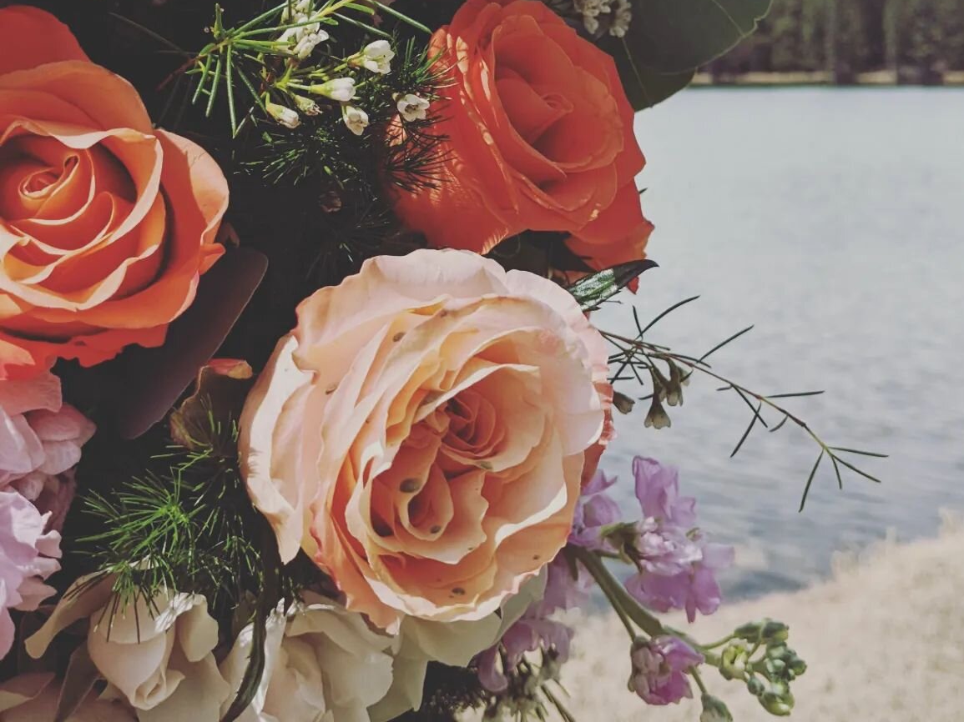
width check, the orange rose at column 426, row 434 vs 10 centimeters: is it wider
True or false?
False

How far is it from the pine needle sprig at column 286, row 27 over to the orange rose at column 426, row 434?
8.8 centimeters

